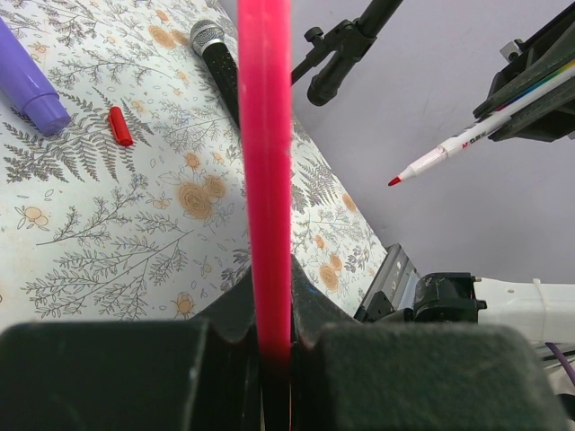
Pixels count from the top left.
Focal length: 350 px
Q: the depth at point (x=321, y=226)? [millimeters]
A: It's 546 millimeters away.
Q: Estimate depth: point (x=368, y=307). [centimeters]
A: Looks like 52.4 centimeters.
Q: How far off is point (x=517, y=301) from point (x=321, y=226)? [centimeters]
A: Just about 26.8 centimeters.
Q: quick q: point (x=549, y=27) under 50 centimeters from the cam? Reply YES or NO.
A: YES
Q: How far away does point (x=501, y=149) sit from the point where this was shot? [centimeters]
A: Estimated at 59.0 centimeters.
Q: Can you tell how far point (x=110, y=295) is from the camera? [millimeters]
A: That's 262 millimeters.
